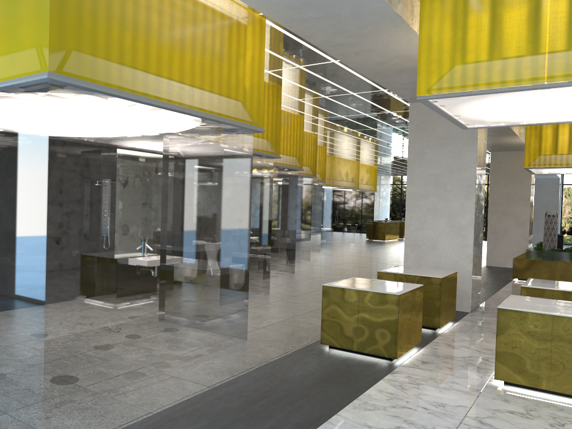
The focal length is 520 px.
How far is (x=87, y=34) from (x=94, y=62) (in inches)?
13.1

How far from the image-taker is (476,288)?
15.1 metres

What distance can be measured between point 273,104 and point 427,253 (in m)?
5.64

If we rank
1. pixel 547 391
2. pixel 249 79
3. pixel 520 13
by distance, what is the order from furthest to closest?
pixel 249 79 > pixel 547 391 > pixel 520 13

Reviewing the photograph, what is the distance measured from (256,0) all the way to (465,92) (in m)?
3.18

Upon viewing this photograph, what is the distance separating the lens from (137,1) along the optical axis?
6.68 metres

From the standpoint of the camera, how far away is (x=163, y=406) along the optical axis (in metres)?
6.23

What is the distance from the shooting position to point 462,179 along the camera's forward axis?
47.7ft

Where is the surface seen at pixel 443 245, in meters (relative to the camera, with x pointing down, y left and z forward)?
(0.80, -3.91, 14.71)

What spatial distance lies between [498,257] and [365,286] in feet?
63.9

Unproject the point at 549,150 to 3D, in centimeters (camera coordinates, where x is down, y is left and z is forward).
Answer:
(-226, -898, 2100)

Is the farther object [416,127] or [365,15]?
[416,127]

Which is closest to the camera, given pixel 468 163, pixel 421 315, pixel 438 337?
pixel 421 315

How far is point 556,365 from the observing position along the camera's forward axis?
811cm

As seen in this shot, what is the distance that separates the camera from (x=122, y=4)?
642 cm

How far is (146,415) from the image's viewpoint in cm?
591

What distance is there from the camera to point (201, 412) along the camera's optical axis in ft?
20.4

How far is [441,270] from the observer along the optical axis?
1298 centimetres

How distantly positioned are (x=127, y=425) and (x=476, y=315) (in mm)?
10528

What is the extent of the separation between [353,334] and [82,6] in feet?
21.9

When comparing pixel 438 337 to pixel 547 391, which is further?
pixel 438 337

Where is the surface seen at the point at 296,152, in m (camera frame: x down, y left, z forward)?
(-2.26, -0.33, 19.67)

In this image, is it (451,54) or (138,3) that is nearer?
(138,3)
